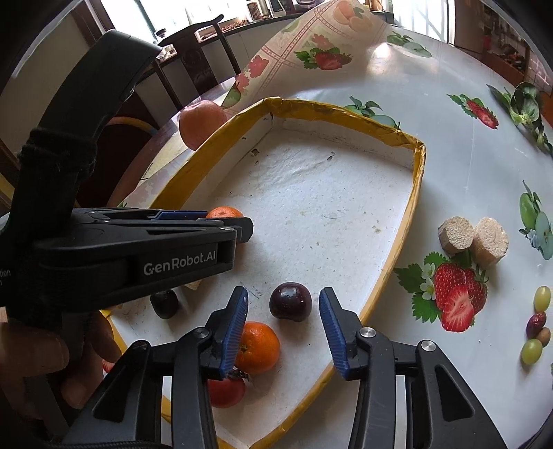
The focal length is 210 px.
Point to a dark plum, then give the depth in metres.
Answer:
[290,301], 0.130 metres

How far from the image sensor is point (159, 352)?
6.7 centimetres

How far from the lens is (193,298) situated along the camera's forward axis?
0.551 ft

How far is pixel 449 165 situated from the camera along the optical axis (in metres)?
0.16

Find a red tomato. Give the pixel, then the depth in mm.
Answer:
(226, 392), 105 mm

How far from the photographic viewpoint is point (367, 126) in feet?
0.58

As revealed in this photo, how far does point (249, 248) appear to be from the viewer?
0.586 ft

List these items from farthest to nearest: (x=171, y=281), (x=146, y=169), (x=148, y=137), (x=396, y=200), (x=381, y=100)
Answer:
(x=148, y=137) > (x=146, y=169) > (x=381, y=100) > (x=396, y=200) > (x=171, y=281)

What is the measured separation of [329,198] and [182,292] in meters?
0.16

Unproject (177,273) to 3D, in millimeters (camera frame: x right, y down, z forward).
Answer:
(-35, 12, 64)

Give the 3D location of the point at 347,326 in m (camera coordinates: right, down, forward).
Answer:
(0.028, 0.038, 0.082)

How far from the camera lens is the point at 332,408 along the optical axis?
109 millimetres

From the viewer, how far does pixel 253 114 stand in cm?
20.8

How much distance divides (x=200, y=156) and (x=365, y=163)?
0.535 ft

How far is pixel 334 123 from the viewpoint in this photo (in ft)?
0.64

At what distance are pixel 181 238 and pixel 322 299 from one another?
7.9 centimetres

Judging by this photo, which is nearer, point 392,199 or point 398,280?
point 398,280

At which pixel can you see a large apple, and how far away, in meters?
[202, 123], 0.230 meters

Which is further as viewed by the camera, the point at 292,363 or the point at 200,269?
the point at 292,363

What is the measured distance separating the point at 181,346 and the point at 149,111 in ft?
4.13

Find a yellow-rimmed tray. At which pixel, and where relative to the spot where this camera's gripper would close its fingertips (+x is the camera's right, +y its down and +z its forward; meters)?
(408, 214), offset (0.083, -0.052, -0.006)
